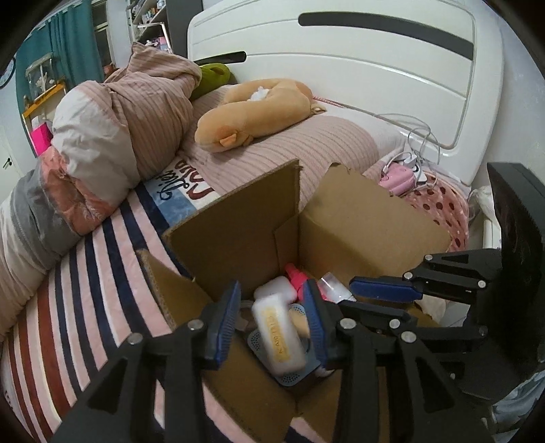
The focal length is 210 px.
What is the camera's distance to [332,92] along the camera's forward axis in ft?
1.688

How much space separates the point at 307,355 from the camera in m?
0.192

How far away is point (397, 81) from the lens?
1.181ft

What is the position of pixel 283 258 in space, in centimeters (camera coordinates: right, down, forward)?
(1.5, 3.5, 26.0)

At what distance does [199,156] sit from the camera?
49.3cm

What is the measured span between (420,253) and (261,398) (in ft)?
0.540

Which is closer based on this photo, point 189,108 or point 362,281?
point 362,281

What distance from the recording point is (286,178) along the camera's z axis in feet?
0.593

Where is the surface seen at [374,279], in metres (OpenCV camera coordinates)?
(0.080, 0.038, 0.146)

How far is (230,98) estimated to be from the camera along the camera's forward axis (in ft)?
1.656

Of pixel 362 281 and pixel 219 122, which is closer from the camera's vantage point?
pixel 362 281

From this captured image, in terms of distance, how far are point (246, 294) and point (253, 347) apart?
7.3cm

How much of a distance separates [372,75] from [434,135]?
228 millimetres

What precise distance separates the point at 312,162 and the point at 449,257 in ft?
0.828

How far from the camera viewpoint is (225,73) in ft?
2.095

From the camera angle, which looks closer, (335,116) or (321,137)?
(321,137)

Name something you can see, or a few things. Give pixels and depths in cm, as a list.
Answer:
- heaped pink duvet (118, 112): 31.0 cm
- tan plush toy (252, 112): 37.6 cm
- open cardboard box (238, 211): 16.8 cm
- white headboard (340, 68): 44.5 cm
- yellow label (279, 334): 18.4 cm

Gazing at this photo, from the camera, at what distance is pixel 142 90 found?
1.115 feet
